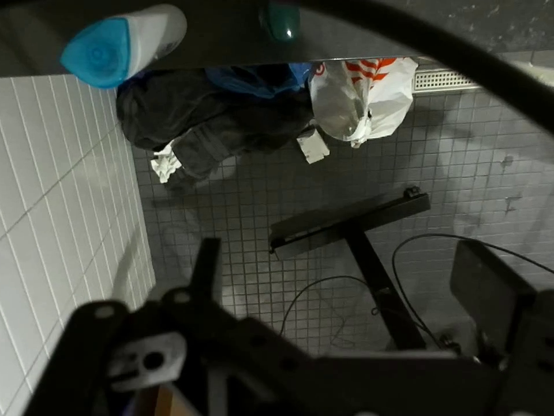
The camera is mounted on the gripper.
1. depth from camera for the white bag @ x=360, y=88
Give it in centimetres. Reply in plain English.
The distance between the lens and the white bag @ x=360, y=88 is 118.3 centimetres.
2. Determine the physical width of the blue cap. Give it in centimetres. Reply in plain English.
The blue cap is approximately 4.3 centimetres in width.
